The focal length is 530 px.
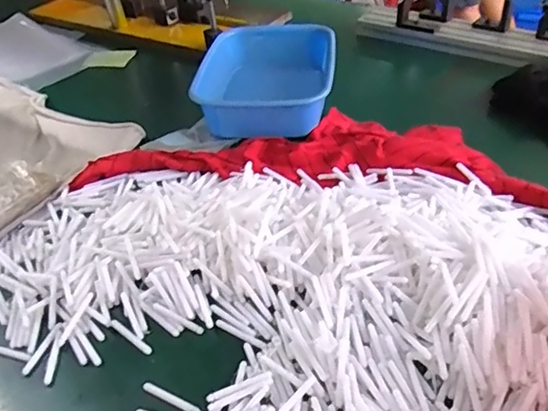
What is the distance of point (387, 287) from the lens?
0.513 m

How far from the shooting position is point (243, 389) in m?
0.450

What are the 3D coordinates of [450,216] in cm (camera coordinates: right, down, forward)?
(18.8, 1.2, 56.2)

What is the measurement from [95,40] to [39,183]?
1.811 feet

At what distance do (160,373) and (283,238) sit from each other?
0.606 feet

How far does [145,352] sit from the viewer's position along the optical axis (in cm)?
49.7

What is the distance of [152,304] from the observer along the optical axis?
1.751 ft

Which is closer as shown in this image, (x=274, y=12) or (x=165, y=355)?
(x=165, y=355)

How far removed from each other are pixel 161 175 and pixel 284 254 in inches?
9.39

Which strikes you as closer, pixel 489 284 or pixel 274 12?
pixel 489 284

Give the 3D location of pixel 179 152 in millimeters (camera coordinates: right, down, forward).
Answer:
(-126, -72, 708)

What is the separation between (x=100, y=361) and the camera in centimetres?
49.6

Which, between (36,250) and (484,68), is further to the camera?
(484,68)

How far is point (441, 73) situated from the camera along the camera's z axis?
41.20 inches

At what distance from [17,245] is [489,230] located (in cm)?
52.7

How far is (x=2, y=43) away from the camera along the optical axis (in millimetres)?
1134

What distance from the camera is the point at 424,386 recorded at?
17.39 inches

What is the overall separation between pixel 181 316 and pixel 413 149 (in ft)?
1.198

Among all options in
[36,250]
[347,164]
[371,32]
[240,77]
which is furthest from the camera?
[371,32]

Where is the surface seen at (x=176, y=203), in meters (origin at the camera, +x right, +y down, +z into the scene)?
(-0.116, -0.002, 0.630)

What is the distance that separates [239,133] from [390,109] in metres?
0.464

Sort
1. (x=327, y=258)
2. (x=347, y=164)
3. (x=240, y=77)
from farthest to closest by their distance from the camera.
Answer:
(x=240, y=77), (x=347, y=164), (x=327, y=258)

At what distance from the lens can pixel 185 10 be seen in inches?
43.22
